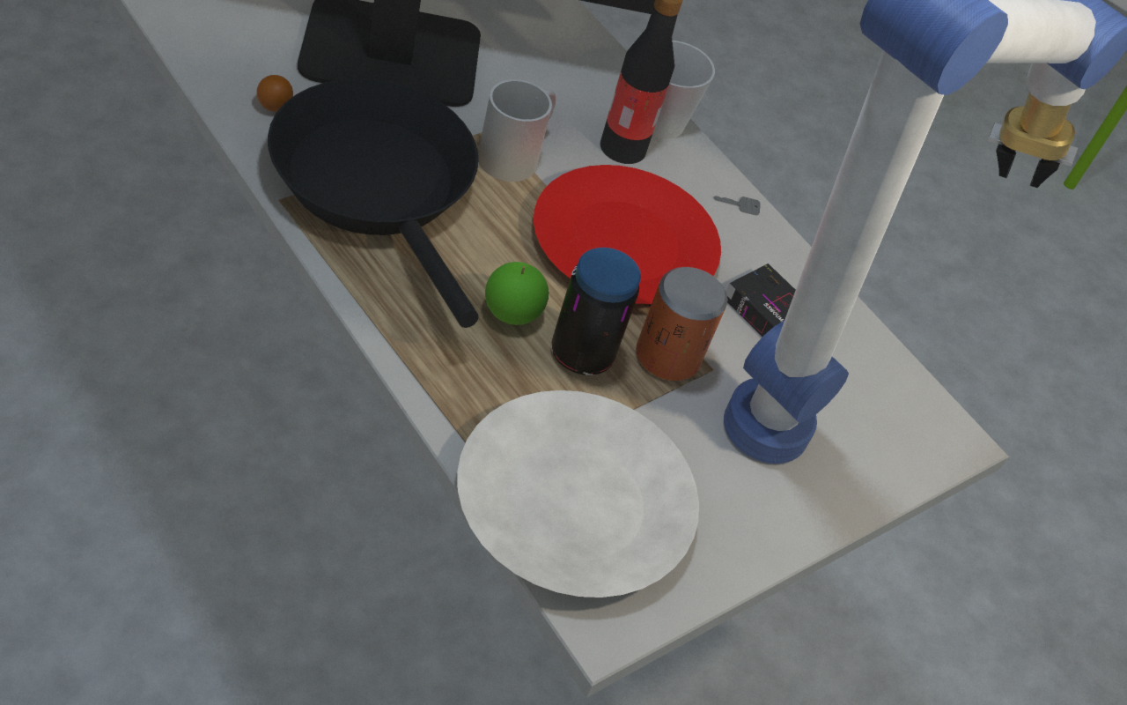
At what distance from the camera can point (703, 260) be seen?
1.603 meters

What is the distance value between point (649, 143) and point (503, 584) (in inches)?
31.90

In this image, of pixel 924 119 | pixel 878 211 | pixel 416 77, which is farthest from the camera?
pixel 416 77

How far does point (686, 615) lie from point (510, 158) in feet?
1.955

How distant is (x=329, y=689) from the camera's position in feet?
6.583

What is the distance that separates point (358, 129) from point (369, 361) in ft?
1.153

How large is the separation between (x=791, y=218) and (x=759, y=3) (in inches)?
29.66

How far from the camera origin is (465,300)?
4.624 feet

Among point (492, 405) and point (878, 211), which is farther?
point (492, 405)

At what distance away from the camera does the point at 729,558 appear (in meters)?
1.361

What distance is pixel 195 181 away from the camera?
102.44 inches

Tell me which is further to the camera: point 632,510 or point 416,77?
point 416,77

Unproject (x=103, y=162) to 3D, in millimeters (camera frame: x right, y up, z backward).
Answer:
(-867, 357, -2586)

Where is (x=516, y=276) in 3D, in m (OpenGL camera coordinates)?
(-0.050, 0.081, -1.458)

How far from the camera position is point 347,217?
1490 millimetres

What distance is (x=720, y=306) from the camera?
1424 millimetres

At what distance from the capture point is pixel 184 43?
168.7cm
